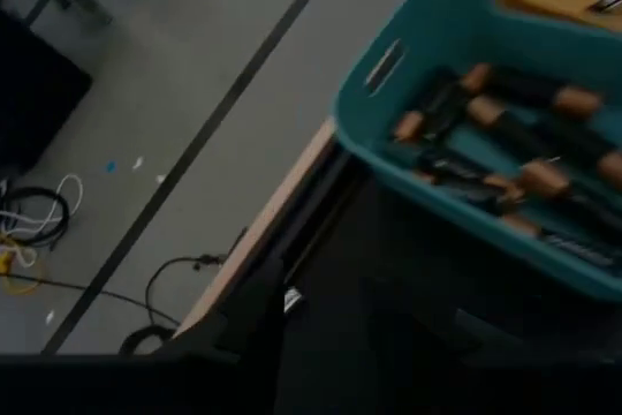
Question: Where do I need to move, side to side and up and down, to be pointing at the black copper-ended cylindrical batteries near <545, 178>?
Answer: right: 10.6 centimetres and up: 1.3 centimetres

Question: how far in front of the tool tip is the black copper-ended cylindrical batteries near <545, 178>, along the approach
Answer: 6.5 centimetres

